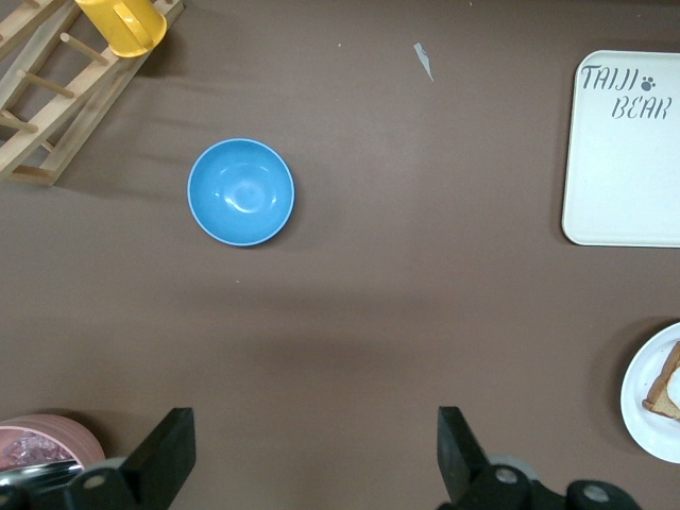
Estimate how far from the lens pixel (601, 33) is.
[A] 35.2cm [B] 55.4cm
B
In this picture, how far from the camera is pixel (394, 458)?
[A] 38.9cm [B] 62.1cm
B
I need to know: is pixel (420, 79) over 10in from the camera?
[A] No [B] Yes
B
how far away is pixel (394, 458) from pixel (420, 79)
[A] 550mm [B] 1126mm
A
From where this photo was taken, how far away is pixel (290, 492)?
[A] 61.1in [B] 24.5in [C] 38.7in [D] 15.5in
B
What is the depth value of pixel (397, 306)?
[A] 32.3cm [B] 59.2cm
B
